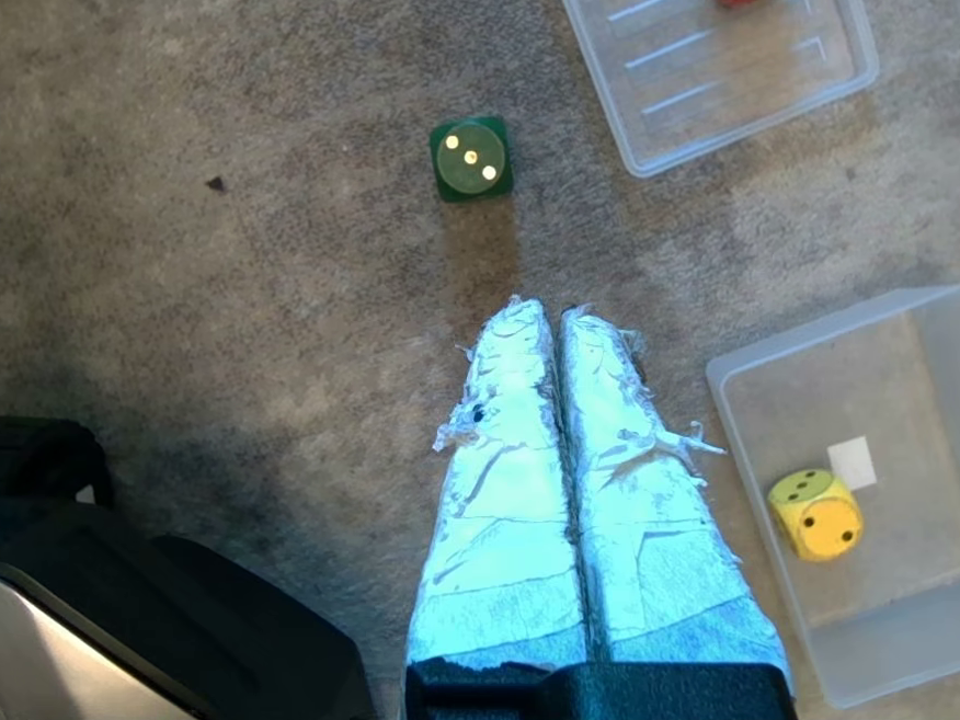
Q1. 10 centimetres of clearance, enough for the green die at (472,167)? Write 1 for yes and 0 for no.
A1. 1

Q2. 10 centimetres of clearance, enough for the yellow die at (819,517)? Write 1 for yes and 0 for no.
A2. 1

Q3. From where the camera stands, is the box at (940,596) or the wheel closer?
A3. The wheel.

Q4. The green die at (472,167) — depth?
A4. 44.9 centimetres.

